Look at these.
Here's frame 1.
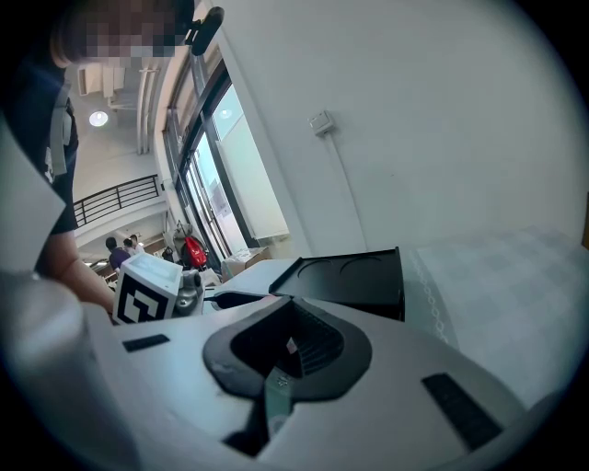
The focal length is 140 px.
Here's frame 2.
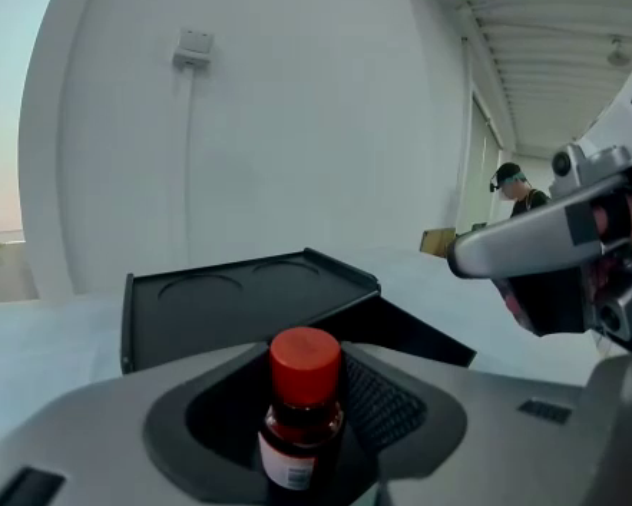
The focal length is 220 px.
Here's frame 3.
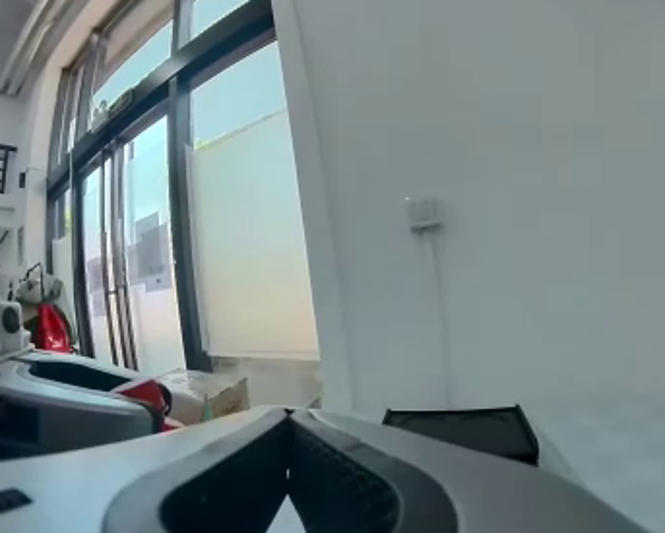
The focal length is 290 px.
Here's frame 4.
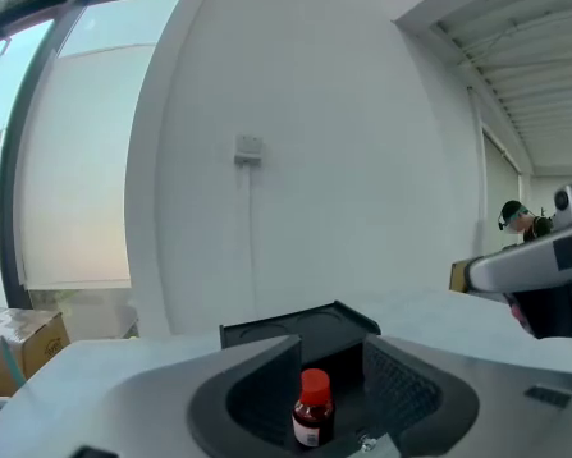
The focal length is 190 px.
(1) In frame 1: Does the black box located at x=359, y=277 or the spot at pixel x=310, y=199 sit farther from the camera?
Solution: spot at pixel x=310, y=199
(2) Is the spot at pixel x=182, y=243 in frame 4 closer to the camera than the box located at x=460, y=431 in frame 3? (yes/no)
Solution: No.
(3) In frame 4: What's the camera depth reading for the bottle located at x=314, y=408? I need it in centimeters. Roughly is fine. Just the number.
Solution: 14
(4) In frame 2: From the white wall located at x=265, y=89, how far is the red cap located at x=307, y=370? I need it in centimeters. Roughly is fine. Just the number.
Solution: 63
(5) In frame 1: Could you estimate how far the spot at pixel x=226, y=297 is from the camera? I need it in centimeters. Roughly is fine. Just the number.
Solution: 18
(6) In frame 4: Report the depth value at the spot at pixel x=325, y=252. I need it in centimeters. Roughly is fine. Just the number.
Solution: 72
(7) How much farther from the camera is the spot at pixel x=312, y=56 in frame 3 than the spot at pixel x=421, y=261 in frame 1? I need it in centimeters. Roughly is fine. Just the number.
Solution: 67
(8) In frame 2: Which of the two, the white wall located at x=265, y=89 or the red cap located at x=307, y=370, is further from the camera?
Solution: white wall
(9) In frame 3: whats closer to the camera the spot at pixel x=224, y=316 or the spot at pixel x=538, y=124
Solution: spot at pixel x=538, y=124
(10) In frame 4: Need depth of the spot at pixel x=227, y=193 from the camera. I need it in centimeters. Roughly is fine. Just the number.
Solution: 61
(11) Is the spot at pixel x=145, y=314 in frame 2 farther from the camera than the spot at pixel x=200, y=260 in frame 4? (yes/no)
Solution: No.
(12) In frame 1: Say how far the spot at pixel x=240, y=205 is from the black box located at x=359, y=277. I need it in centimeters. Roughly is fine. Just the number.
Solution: 155
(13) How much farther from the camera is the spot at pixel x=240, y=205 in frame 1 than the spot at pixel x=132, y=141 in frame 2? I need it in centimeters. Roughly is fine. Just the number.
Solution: 120
